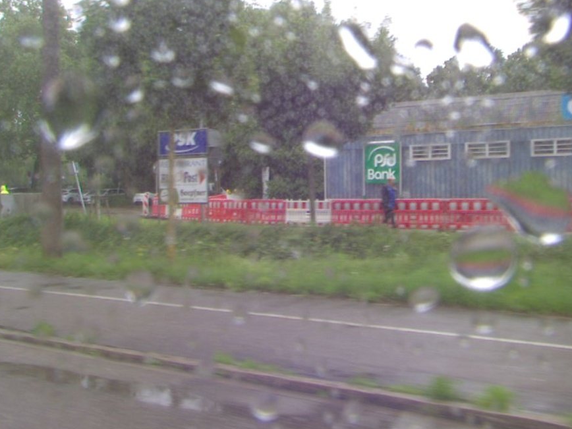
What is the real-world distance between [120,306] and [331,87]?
421 inches

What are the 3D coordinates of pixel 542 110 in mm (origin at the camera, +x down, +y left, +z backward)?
(-4997, -12794, -31693)

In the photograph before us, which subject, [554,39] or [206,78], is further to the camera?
[206,78]

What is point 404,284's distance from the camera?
339 inches

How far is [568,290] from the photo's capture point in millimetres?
7914

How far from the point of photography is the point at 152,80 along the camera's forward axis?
34.6 feet

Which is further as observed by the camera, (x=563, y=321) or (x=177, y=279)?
(x=177, y=279)

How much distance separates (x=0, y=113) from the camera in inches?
2365

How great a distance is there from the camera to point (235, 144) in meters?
42.3

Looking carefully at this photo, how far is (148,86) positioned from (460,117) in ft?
86.0

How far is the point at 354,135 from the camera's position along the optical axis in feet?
58.2

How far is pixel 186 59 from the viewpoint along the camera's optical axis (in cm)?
1109

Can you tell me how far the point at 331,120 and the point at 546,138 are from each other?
52.8 feet

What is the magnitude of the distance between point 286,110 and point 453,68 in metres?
64.2

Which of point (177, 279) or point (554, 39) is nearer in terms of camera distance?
point (554, 39)

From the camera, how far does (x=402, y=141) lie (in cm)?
3345

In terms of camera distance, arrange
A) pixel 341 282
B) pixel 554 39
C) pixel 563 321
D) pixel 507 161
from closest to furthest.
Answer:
pixel 563 321 < pixel 554 39 < pixel 341 282 < pixel 507 161

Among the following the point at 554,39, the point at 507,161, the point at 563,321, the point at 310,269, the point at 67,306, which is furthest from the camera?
the point at 507,161

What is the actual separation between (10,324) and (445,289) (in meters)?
5.30

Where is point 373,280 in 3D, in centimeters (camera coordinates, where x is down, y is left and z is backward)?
(87, -121, -888)

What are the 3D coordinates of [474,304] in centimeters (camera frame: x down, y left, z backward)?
(107, -234, -793)

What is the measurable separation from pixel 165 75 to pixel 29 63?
175ft

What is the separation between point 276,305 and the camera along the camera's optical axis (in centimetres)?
845
